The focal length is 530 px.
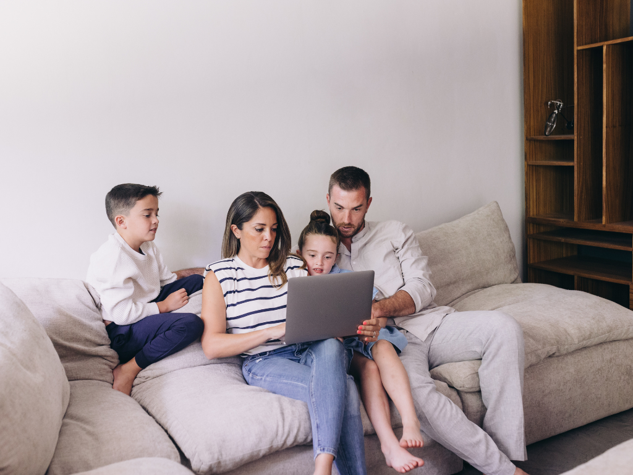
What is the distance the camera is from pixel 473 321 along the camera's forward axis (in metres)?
1.92

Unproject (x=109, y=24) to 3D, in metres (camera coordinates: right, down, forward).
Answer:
(-0.79, -0.82, 2.04)

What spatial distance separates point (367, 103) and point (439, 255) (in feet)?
2.75

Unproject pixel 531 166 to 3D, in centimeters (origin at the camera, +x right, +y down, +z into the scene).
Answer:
(127, -42, 315)

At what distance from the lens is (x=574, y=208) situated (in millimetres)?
2906

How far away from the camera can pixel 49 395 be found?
51.3 inches

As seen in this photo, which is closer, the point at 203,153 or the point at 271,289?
the point at 271,289

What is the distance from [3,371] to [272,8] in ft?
6.03

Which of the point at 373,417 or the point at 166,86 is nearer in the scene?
the point at 373,417

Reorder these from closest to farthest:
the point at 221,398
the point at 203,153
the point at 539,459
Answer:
the point at 221,398
the point at 539,459
the point at 203,153

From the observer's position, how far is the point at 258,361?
5.91ft

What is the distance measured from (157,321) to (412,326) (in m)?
0.94

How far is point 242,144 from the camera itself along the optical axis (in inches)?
92.9

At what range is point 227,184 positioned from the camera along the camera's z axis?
7.66 feet

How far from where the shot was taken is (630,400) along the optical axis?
2225mm

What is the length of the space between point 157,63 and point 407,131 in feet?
4.29

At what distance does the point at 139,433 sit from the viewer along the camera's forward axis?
4.70ft

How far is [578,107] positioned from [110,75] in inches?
88.9

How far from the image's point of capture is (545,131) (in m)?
3.07

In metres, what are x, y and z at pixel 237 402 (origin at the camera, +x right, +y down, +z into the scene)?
(-0.23, 0.48, 1.56)

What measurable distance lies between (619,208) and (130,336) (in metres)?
2.45

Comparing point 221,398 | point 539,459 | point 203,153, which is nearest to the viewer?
point 221,398

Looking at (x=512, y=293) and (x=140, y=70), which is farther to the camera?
(x=512, y=293)
